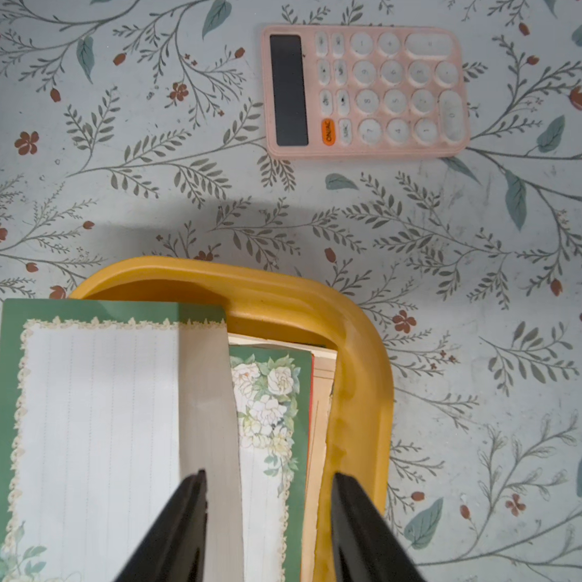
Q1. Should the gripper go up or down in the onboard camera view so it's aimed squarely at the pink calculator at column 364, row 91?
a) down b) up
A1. b) up

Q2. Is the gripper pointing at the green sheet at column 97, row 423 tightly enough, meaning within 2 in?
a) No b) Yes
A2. a) No

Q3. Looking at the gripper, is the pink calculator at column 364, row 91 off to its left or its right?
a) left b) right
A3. b) right

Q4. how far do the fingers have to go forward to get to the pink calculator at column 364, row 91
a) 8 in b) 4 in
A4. a) 8 in

